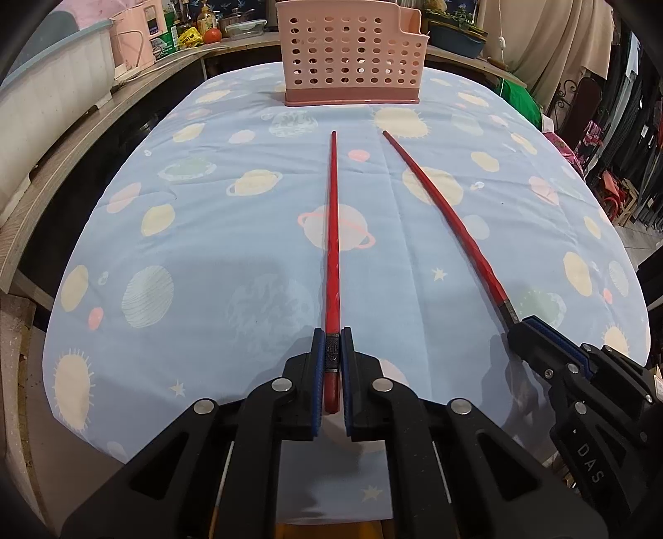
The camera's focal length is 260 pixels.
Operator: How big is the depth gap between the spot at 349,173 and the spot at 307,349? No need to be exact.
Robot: 7cm
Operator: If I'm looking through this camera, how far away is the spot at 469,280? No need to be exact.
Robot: 15cm
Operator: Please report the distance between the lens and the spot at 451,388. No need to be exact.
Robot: 11cm
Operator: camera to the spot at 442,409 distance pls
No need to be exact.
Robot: 7cm
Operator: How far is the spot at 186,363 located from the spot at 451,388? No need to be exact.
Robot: 15cm
